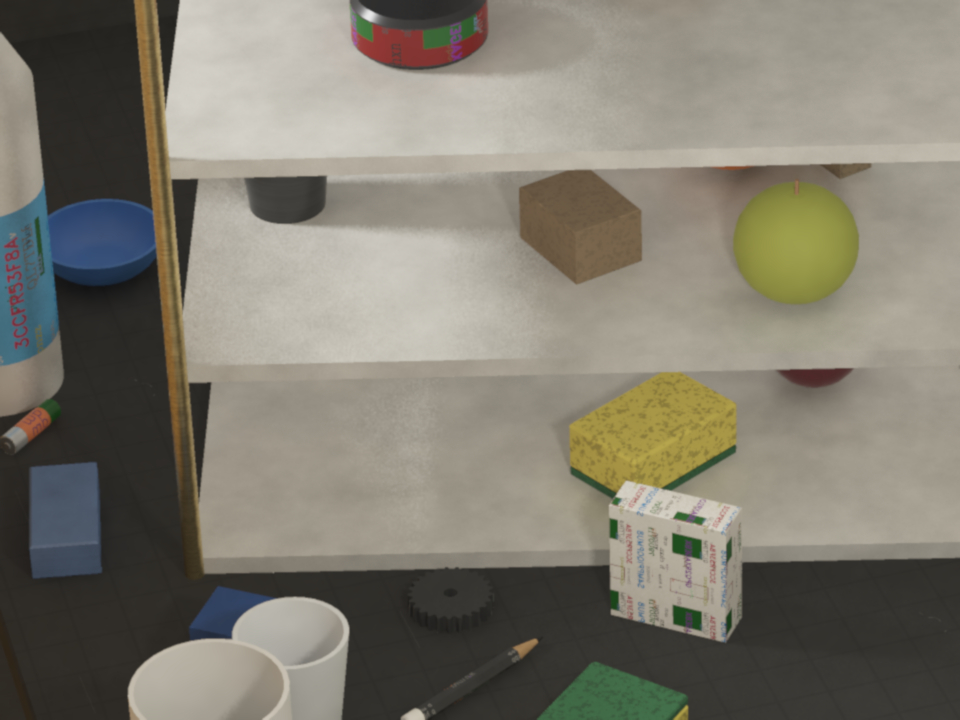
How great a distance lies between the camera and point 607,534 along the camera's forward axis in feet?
8.89

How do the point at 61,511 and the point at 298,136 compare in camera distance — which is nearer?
the point at 298,136

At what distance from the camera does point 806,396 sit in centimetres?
282.8

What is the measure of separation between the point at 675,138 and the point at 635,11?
15.4cm

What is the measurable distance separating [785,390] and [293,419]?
0.33 metres

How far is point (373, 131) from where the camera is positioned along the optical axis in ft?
8.39

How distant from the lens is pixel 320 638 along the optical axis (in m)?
2.55

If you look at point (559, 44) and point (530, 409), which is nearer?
point (559, 44)

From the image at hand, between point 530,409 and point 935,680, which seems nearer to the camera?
point 935,680

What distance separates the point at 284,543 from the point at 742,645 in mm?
303

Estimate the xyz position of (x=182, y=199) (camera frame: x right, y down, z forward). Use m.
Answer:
(-0.214, -0.116, 3.080)

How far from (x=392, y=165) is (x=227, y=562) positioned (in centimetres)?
31.4

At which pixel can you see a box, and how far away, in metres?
(580, 224), 2.665 metres

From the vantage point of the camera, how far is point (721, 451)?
2.77 metres

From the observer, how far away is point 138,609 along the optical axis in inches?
105.52

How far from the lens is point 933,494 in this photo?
8.968 ft

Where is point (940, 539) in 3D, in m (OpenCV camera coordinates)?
(0.290, 0.113, 2.694)

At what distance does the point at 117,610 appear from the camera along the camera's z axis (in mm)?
2680
